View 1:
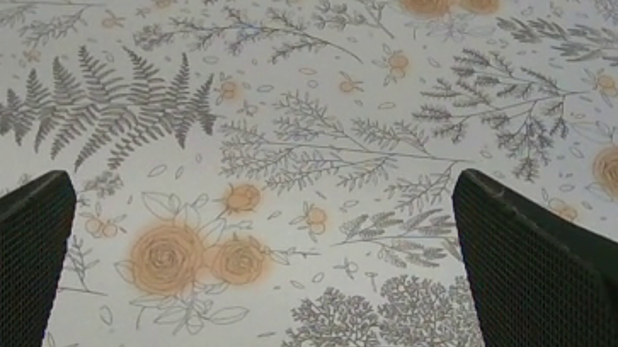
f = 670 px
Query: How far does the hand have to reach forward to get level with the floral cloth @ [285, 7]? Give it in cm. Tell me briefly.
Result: Around 28.5cm to go.
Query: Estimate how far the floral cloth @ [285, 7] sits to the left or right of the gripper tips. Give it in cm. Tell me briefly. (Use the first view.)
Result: Estimate: 1.3cm right.
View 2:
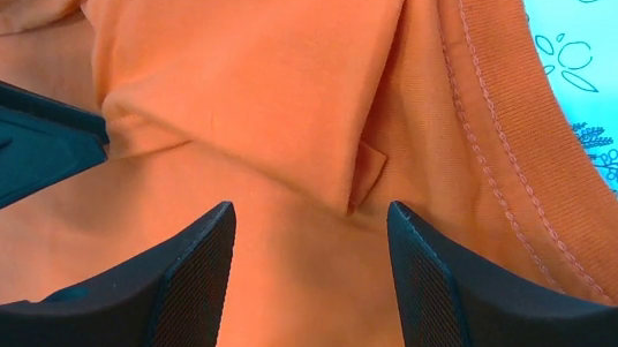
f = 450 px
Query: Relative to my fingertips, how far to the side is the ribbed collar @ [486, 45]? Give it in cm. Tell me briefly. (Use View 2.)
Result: Best guess: 5.2cm right.
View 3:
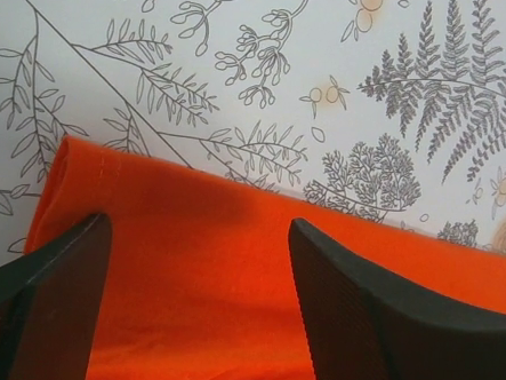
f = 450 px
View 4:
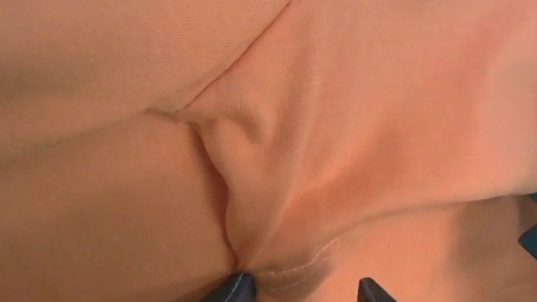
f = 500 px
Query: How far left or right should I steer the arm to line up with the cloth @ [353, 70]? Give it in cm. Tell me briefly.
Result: 1.5cm right, approximately.
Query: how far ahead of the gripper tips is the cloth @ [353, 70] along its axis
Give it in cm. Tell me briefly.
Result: It's 4.3cm.
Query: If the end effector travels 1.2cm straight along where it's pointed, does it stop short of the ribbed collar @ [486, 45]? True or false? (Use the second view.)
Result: true
